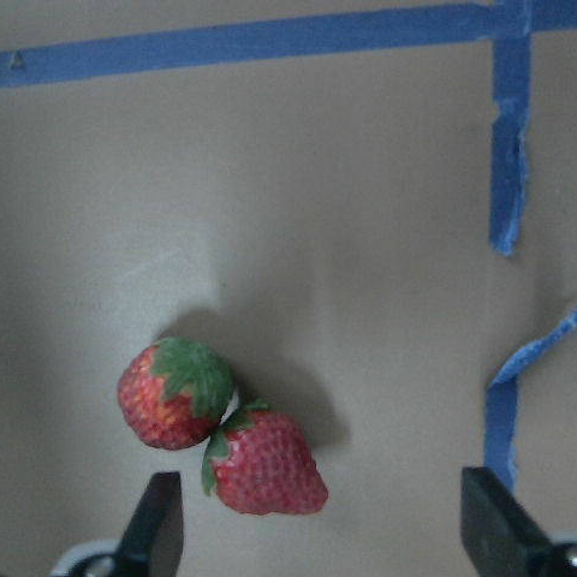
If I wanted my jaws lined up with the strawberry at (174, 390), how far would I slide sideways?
left by 4cm
